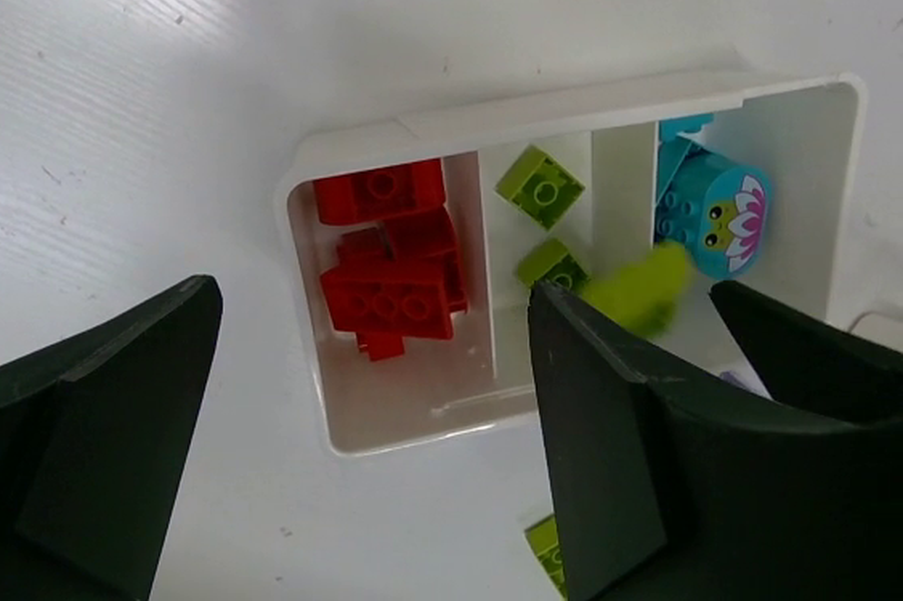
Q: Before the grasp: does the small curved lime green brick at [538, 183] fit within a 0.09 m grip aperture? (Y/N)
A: Y
